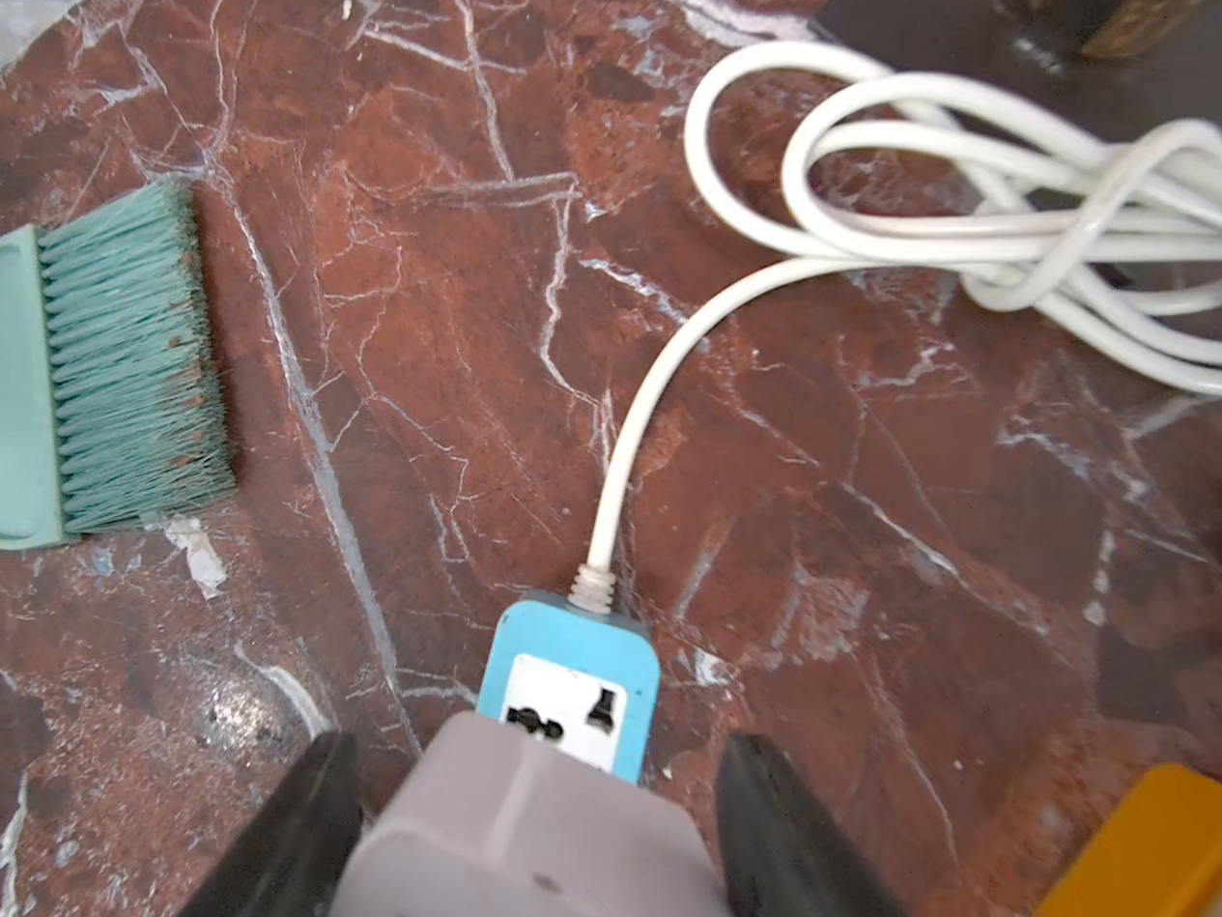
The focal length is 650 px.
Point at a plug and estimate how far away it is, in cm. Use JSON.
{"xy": [572, 668], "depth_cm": 18.8}
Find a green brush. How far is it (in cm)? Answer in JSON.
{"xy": [57, 415], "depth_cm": 24.5}
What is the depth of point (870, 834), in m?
0.20
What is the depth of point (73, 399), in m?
0.25
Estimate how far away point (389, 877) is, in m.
0.07
